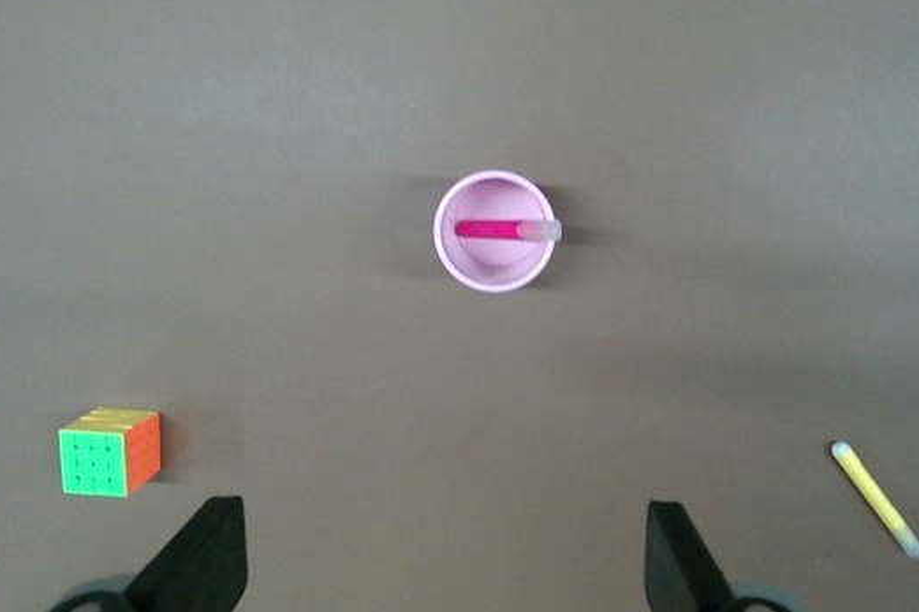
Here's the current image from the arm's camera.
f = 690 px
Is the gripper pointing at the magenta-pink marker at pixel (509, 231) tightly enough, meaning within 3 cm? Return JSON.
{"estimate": false}

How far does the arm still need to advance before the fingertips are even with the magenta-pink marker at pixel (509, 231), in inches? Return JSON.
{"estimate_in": 14.8}

